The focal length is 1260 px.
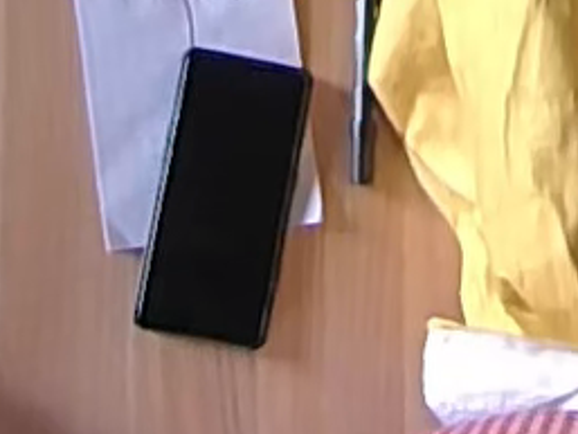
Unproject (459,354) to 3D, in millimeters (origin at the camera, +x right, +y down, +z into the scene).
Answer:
(77, 62, 577)

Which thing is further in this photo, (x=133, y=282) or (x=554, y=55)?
(x=133, y=282)

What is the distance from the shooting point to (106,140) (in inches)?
28.52

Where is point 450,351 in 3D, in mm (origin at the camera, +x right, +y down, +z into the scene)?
(73, 61, 579)

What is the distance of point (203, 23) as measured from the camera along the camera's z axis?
73.6 centimetres

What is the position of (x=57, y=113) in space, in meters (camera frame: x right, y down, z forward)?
(-0.134, -0.060, 0.723)

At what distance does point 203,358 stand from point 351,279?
98 millimetres

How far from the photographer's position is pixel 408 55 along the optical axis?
0.682 m

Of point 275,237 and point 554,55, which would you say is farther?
point 275,237

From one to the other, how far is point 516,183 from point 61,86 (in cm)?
29.1

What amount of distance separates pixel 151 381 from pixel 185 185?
0.113 metres

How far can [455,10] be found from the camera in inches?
23.71

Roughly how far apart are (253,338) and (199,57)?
0.166 meters

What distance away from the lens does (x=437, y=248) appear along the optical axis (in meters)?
0.747

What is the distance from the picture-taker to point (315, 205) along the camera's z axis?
2.420 feet

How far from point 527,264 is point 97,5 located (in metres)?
0.312

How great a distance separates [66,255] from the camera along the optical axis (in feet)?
2.362

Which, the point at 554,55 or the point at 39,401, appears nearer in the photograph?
the point at 554,55

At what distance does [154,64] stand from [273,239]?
12.3cm

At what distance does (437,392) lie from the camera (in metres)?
0.573

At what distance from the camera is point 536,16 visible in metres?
0.556
